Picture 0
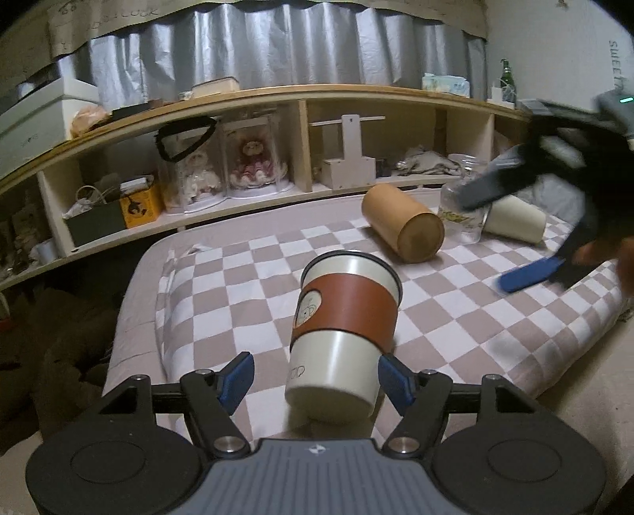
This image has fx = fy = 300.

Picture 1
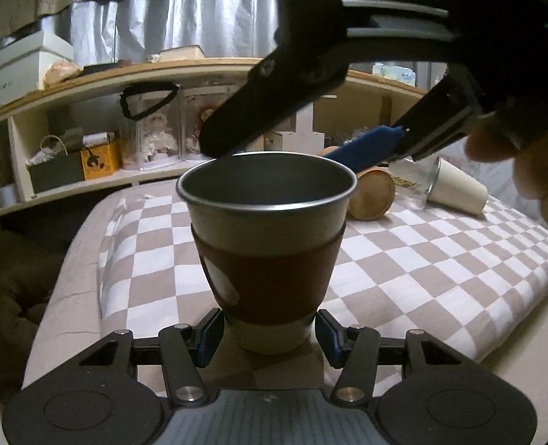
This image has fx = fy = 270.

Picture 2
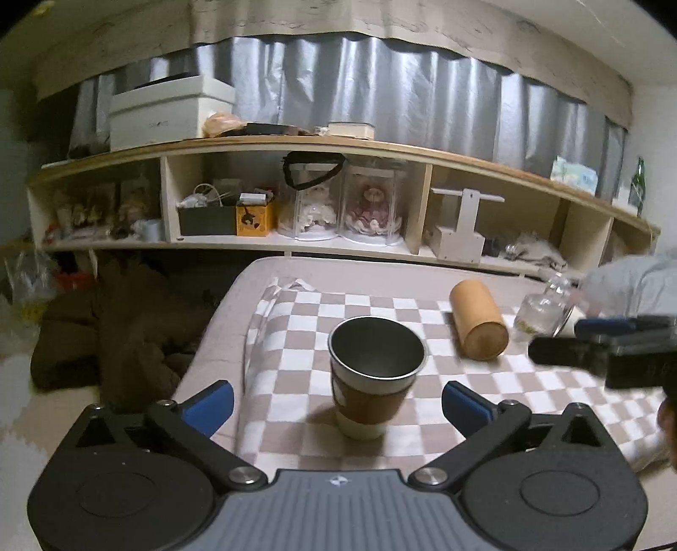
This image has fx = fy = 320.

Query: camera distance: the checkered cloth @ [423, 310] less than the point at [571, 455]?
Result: no
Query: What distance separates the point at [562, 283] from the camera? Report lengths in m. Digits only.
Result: 0.383
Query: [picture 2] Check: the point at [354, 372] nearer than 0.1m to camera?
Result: no
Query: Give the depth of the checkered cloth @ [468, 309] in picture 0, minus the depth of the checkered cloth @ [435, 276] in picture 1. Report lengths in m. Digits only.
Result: 0.049
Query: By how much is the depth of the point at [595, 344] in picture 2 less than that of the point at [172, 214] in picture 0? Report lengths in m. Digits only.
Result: 0.594
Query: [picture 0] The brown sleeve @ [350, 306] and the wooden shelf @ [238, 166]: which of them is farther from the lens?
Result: wooden shelf
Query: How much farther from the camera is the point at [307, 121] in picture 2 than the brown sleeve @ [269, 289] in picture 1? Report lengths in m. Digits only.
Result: 0.839
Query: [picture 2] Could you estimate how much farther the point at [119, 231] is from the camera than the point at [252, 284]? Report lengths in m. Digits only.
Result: 0.190
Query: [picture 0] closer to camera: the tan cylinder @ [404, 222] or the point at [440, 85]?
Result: tan cylinder @ [404, 222]
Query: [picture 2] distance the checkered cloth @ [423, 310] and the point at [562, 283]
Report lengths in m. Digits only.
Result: 0.231
